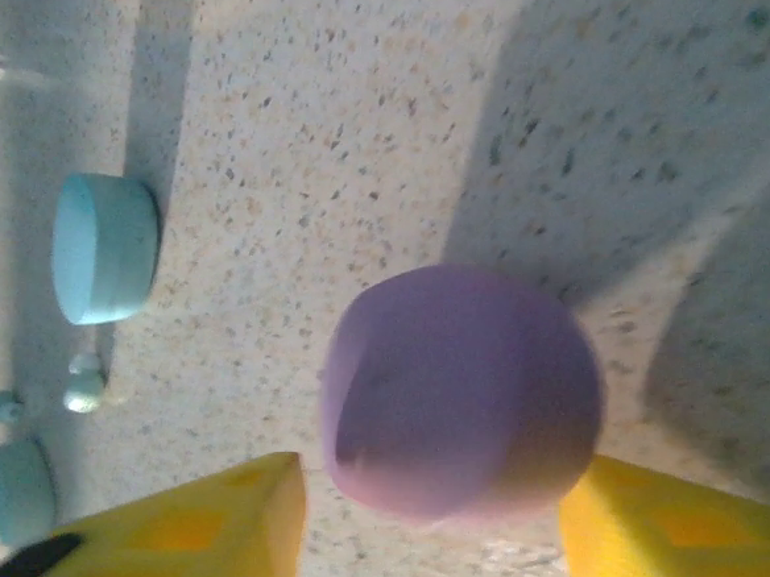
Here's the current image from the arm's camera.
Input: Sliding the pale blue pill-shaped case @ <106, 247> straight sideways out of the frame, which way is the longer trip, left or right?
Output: right
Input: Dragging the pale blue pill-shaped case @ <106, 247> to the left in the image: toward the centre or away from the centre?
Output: away from the centre
